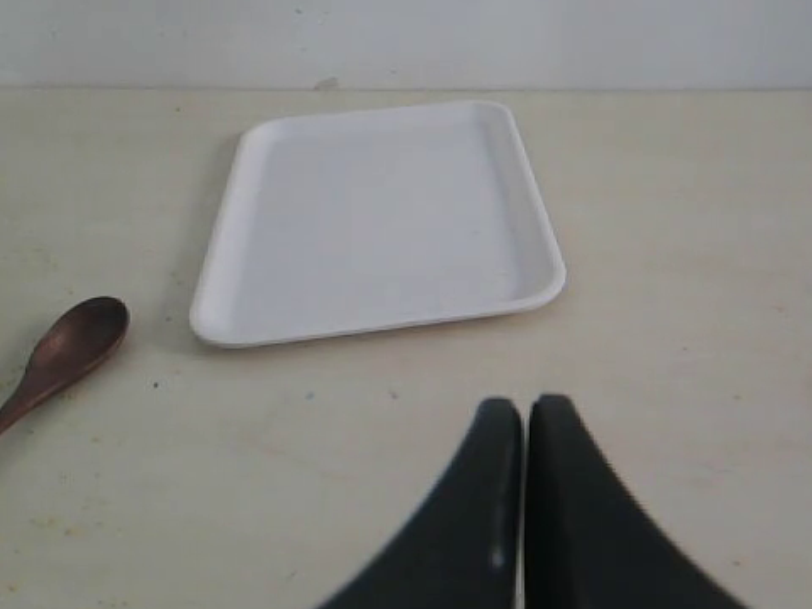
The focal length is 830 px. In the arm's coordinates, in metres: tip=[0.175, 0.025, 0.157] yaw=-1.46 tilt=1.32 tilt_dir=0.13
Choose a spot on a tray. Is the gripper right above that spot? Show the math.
Tray: at (384, 219)
Spot straight below the gripper: below the image
Offset right in the image ≈ -0.098 m
Offset up in the image ≈ 0.352 m
Image right, in the arm's axes = (cos(yaw), sin(yaw)) = (cos(-1.46), sin(-1.46)) = (0.111, -0.994)
Image up, in the arm's axes = (-sin(yaw), cos(yaw)) = (0.994, 0.111)
Move = offset right × image right + offset up × image up = -0.098 × (0.111, -0.994) + 0.352 × (0.994, 0.111) = (0.339, 0.136) m
Target = tip + move = (0.175, 0.025) + (0.339, 0.136) = (0.514, 0.161) m
Distance to move = √(0.339² + 0.136²) = 0.365 m
Lined up (within 0.02 m)? 0.365 ≥ 0.02, so no
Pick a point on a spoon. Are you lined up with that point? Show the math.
Spoon: at (70, 345)
Spot straight below the gripper: below the image
Offset right in the image ≈ -0.231 m
Offset up in the image ≈ 0.227 m
Image right, in the arm's axes = (cos(yaw), sin(yaw)) = (cos(-1.46), sin(-1.46)) = (0.111, -0.994)
Image up, in the arm's axes = (-sin(yaw), cos(yaw)) = (0.994, 0.111)
Move = offset right × image right + offset up × image up = -0.231 × (0.111, -0.994) + 0.227 × (0.994, 0.111) = (0.200, 0.255) m
Target = tip + move = (0.175, 0.025) + (0.200, 0.255) = (0.375, 0.280) m
Distance to move = √(0.200² + 0.255²) = 0.324 m
Lined up (within 0.02 m)? 0.324 ≥ 0.02, so no
